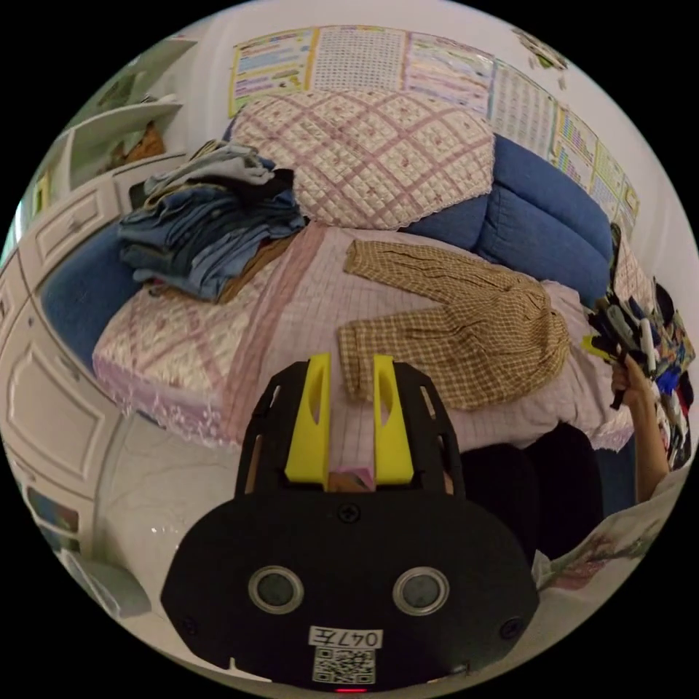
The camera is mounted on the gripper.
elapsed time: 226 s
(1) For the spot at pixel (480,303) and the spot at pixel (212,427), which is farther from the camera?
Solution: spot at pixel (480,303)
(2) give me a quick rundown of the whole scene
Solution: A black gripper with yellow jaws faces a blue sofa or bed draped in pink patterned covers. A brown checked garment is laid out in the middle, with a stack of mostly denim clothes to the left. Someone on the right is holding another gripper-like device, and there are printed charts on the back wall.
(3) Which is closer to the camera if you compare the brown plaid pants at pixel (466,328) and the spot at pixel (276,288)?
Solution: brown plaid pants at pixel (466,328)
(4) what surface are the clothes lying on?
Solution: They're on a padded sofa or bed covered with pink patterned fabric.
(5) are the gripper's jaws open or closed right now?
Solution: The jaws are open, with a clear gap between them.
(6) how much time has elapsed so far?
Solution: 226 s have elapsed.
